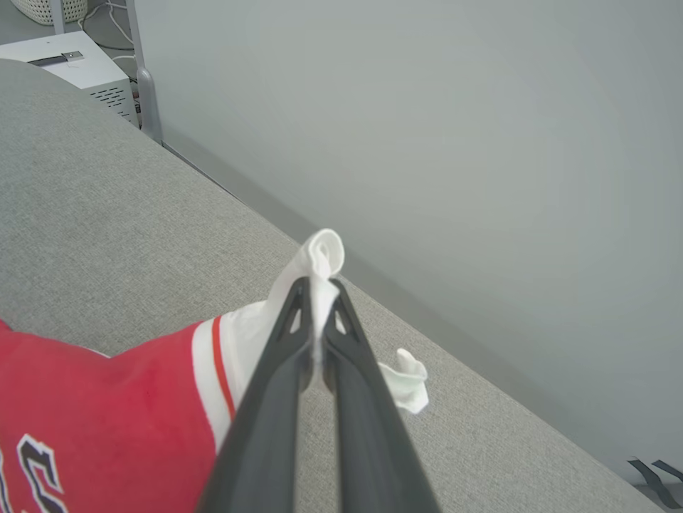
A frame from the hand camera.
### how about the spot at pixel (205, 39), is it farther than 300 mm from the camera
Yes

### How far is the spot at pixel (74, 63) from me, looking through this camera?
~715 mm

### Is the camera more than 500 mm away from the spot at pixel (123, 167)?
No

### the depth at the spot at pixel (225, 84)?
~544 mm

